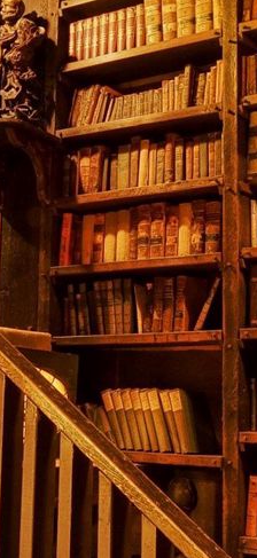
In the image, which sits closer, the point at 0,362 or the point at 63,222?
the point at 0,362

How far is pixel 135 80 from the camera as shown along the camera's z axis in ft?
12.4

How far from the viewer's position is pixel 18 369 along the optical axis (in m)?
1.93

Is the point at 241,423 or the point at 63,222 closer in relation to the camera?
the point at 241,423

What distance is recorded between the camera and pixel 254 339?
3093 mm

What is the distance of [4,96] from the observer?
3568mm

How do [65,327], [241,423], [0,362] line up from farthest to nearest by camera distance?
1. [65,327]
2. [241,423]
3. [0,362]

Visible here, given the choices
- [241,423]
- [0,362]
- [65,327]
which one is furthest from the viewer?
[65,327]

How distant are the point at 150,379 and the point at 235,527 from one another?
849mm

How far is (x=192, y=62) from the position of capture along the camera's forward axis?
352 cm

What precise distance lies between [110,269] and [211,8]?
1.12m

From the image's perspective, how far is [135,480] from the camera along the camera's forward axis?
5.68ft

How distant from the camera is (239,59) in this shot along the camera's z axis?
318cm

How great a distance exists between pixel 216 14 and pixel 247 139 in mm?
519

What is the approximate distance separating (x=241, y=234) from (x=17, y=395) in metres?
1.35

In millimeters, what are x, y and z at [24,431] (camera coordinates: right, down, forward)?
(-241, 356, 1990)

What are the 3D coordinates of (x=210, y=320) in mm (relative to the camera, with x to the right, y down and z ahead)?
(327, 163, 3304)

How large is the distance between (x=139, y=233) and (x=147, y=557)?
182cm

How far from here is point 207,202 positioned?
10.6 feet

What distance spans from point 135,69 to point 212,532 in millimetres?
1962

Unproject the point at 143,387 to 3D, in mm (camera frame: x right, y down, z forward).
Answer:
(67, 452, 3493)

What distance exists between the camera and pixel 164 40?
337 cm

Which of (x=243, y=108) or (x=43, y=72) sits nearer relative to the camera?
(x=243, y=108)
